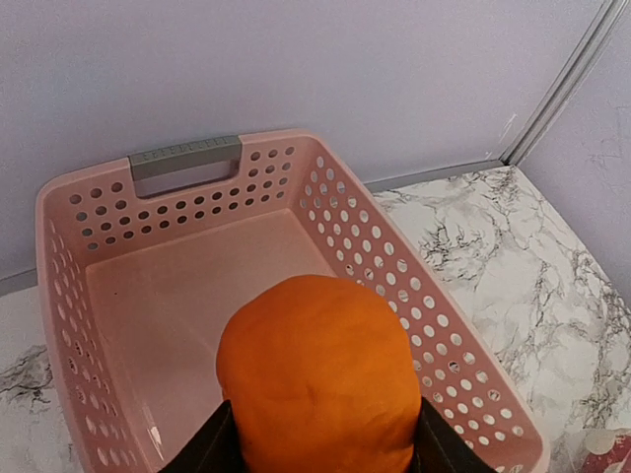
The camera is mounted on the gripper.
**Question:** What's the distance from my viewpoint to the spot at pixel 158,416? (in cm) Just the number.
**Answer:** 17.2

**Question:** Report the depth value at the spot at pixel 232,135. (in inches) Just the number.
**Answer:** 9.1

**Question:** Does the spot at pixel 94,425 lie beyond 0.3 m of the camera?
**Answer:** nope

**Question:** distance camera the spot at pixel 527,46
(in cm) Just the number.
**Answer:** 32.9

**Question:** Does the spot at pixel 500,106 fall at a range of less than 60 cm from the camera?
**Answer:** yep

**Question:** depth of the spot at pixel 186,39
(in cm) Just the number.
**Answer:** 16.0

